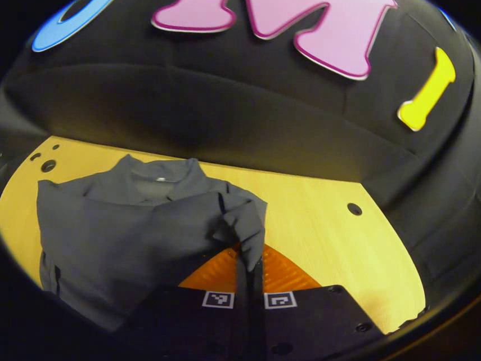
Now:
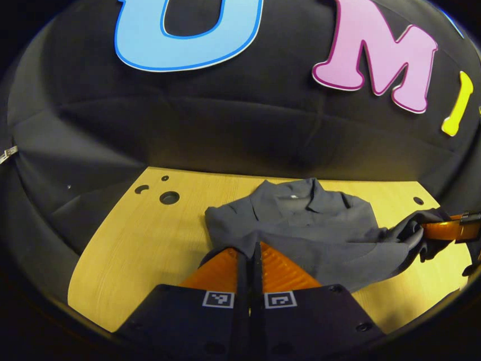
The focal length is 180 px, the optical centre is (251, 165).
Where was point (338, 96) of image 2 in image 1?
[194, 42]
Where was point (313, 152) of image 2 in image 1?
[177, 123]
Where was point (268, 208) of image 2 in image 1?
[116, 187]
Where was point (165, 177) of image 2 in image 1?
[55, 146]
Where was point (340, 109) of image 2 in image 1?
[198, 60]
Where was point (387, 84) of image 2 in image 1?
[282, 24]
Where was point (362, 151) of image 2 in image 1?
[254, 127]
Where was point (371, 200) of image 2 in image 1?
[273, 198]
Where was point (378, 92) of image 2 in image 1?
[265, 34]
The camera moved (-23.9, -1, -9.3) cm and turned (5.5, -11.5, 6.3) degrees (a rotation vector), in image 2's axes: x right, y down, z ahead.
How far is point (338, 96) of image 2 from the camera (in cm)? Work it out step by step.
Same point in image 1: (194, 42)
Lens distortion: too large to triangulate
Depth by eye ≈ 31.4 cm
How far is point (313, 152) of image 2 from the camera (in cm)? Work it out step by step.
Same point in image 1: (177, 123)
Lens distortion: too large to triangulate
Depth by eye ≈ 43.5 cm
